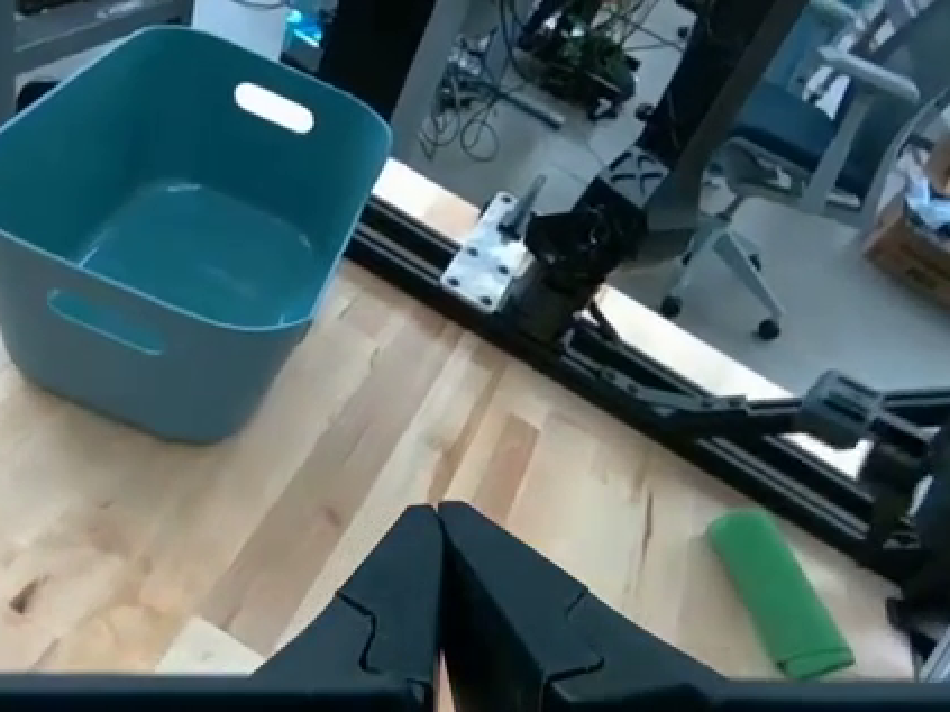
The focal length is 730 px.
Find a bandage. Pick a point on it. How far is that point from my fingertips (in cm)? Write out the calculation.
Where the fingertips would meet: pixel (443, 538), depth: about 11.0 cm
Bandage: pixel (775, 589), depth: about 49.7 cm
Ahead = object depth - fingertip depth = 49.7 - 11.0 = 38.7 cm
Right of the fingertips: about 26.5 cm
Down from the fingertips: about 10.4 cm
Total distance = sqrt(ahead^2 + right^2 + down^2) = sqrt(38.7^2 + 26.5^2 + 10.4^2) = 48.0 cm
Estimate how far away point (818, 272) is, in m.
3.026
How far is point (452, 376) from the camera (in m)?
0.561
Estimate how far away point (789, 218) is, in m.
3.301
